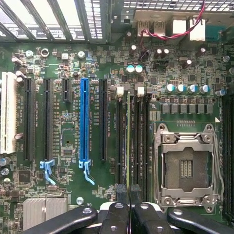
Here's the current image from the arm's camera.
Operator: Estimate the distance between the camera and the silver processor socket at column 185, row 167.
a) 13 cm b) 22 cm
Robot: b
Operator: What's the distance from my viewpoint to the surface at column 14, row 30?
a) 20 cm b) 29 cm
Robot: a
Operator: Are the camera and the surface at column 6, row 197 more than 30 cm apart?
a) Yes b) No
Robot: b
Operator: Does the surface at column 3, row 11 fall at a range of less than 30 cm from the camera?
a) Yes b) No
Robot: a
